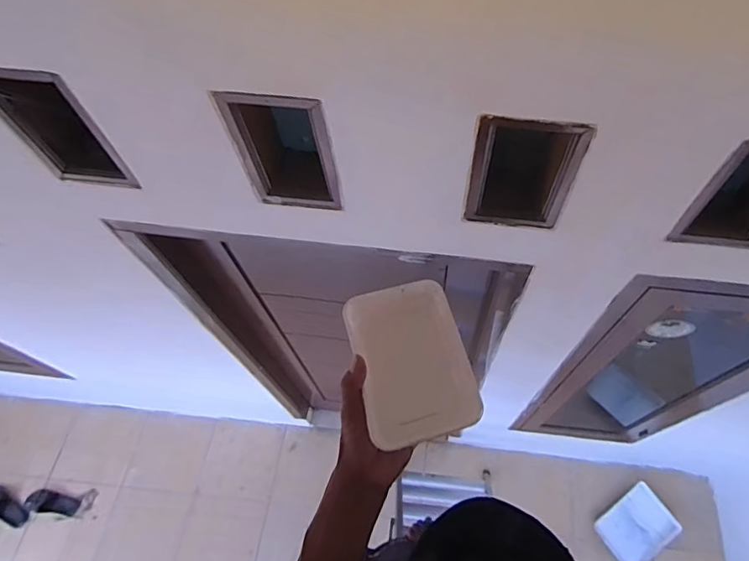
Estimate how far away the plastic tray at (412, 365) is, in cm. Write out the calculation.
Edge pixels: (395, 286), (433, 441)
Physical size ≈ 17.4 cm
Apparent size = √((433 − 395)² + (441 − 286)²) = 160 px
Focal length ≈ 500 px
Depth = focal length × physical size ÷ apparent size = 500 × 17.4 ÷ 160 = 54.4 cm
